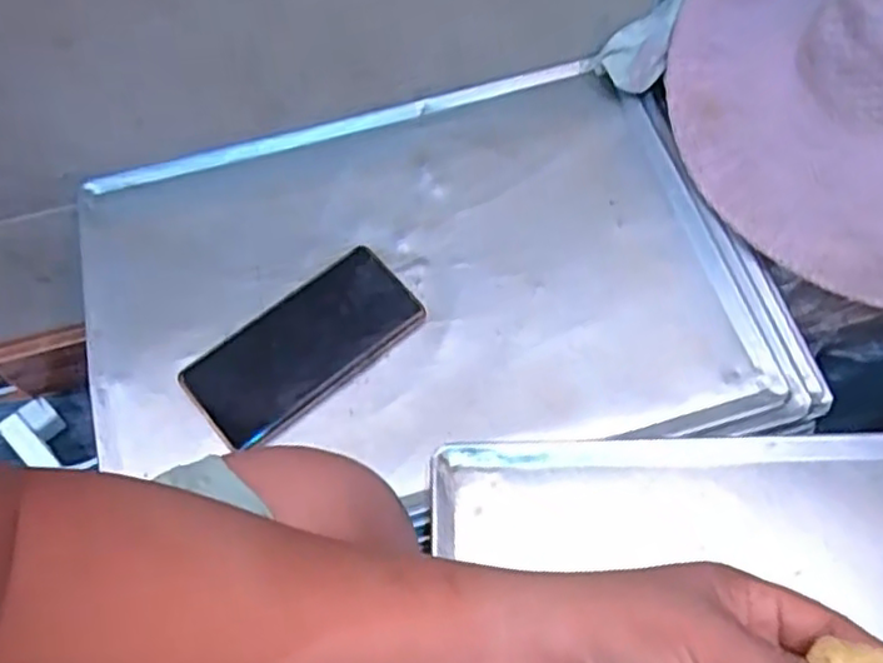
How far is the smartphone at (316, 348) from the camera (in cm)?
52.9
